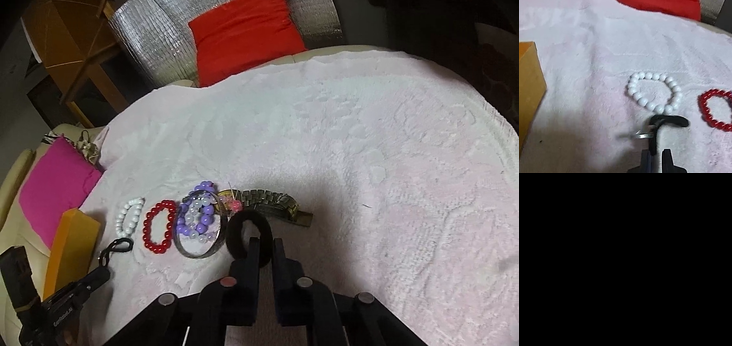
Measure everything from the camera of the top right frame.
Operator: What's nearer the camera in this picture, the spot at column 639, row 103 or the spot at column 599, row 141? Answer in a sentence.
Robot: The spot at column 599, row 141 sits closer.
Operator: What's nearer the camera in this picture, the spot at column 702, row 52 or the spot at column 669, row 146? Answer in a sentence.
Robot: The spot at column 669, row 146 sits closer.
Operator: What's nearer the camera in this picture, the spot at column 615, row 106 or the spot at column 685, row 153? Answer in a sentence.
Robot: The spot at column 685, row 153 sits closer.
